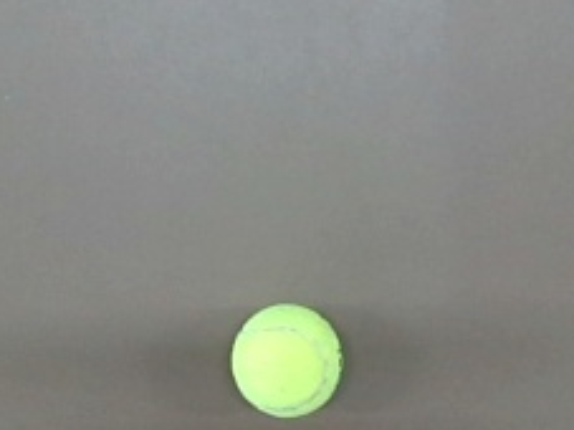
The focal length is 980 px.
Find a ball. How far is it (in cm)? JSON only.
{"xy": [287, 347], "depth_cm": 56.0}
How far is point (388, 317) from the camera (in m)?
0.604
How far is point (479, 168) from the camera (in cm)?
59.5
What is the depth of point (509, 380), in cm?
60.6
